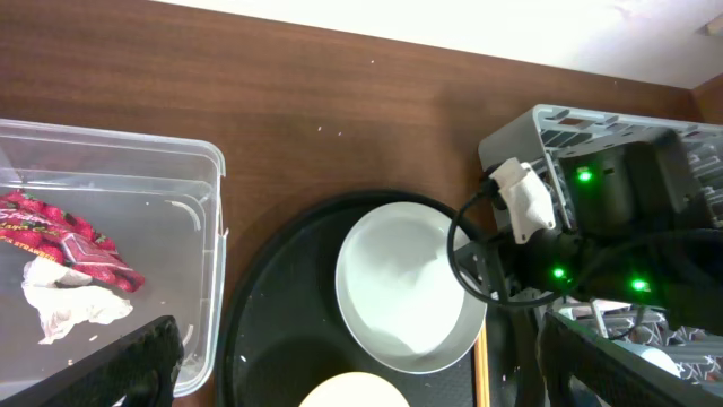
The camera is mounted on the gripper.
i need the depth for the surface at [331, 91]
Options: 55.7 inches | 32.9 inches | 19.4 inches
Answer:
19.4 inches
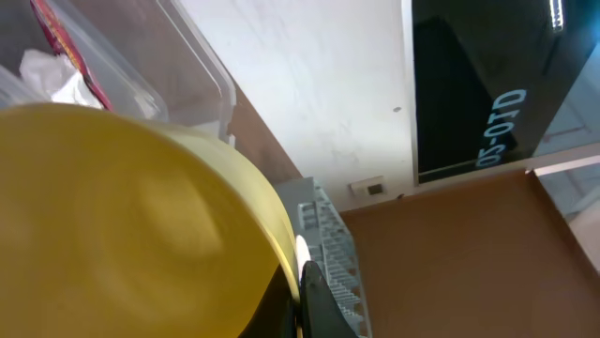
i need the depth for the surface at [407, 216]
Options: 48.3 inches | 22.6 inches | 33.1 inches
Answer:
48.3 inches
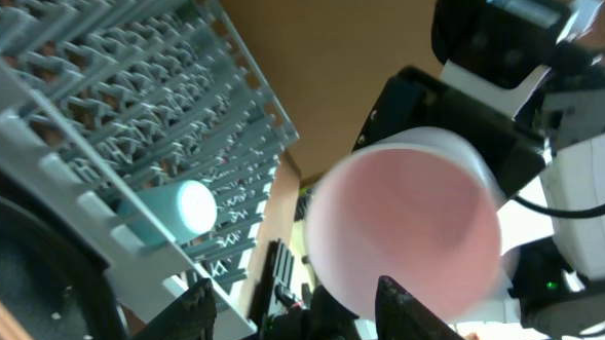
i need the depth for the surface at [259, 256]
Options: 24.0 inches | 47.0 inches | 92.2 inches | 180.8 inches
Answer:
24.0 inches
